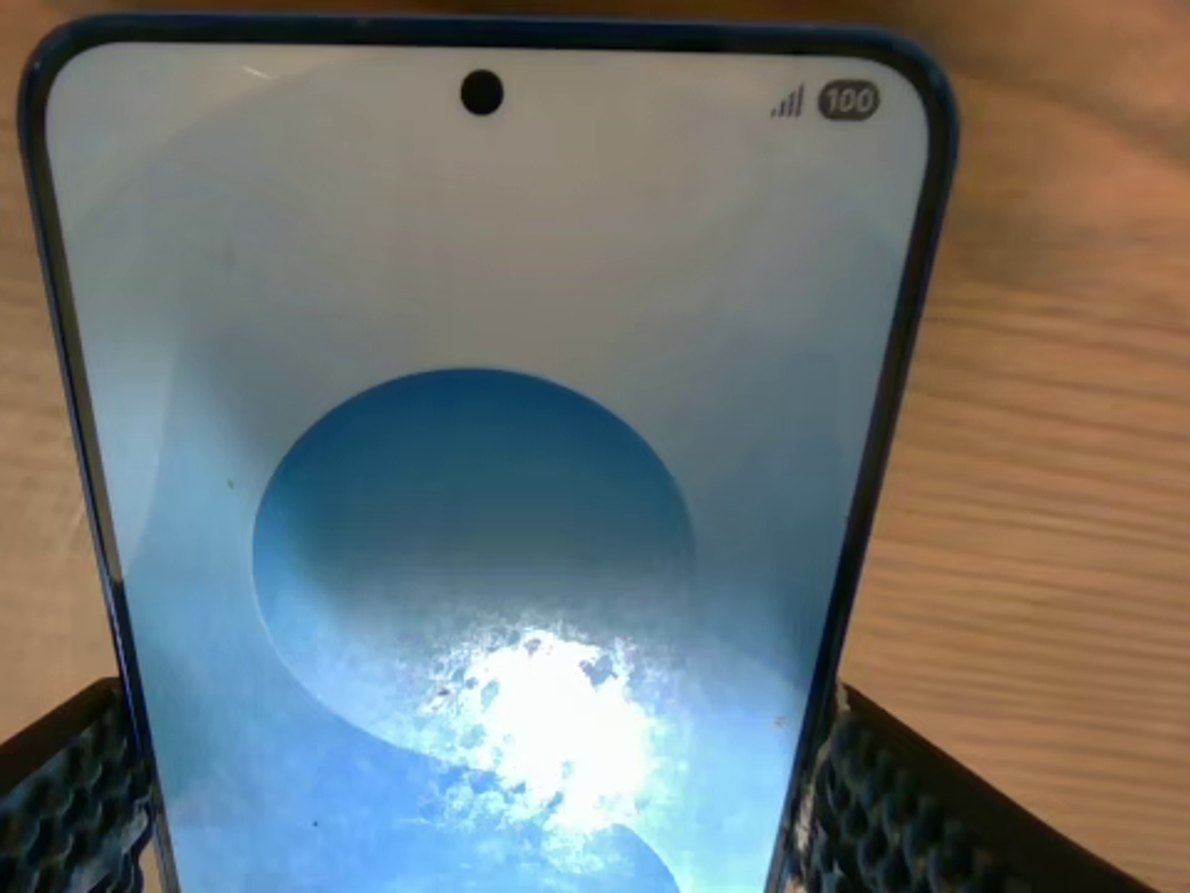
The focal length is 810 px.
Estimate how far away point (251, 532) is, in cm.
8.0
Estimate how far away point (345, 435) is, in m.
0.076
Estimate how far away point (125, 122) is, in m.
0.067
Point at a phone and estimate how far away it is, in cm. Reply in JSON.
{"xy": [489, 269], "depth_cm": 7.0}
